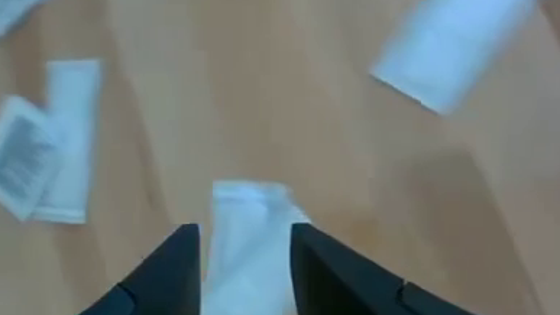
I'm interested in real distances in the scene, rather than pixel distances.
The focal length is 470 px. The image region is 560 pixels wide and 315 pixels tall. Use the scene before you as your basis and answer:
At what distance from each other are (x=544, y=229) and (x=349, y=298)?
145 mm

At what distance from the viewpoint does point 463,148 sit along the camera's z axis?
201mm

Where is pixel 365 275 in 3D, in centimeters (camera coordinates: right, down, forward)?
(1.4, 2.0, 8.1)

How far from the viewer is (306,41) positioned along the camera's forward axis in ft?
0.719

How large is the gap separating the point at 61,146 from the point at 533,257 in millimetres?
223

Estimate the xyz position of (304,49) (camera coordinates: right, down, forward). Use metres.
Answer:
(0.010, -0.049, 0.219)

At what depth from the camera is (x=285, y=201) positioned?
21.3 centimetres

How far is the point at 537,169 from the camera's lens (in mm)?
194

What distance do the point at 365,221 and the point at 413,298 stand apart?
0.435 ft

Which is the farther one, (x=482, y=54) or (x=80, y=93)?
(x=80, y=93)

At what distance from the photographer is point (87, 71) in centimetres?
24.3

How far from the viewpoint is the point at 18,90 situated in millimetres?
252

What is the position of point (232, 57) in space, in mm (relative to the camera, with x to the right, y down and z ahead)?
(-24, -48, 226)

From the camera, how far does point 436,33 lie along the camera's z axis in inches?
8.18

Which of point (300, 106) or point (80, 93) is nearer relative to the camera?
point (300, 106)

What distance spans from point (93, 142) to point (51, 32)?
7.1cm

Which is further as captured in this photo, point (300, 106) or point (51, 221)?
point (51, 221)

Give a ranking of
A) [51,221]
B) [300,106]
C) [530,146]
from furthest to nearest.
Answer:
[51,221] → [300,106] → [530,146]

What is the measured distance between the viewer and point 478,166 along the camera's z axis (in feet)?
0.652

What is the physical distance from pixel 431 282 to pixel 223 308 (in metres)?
0.090

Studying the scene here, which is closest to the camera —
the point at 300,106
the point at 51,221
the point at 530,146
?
the point at 530,146

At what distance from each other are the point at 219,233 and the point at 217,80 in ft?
0.241

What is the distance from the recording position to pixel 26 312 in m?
0.236
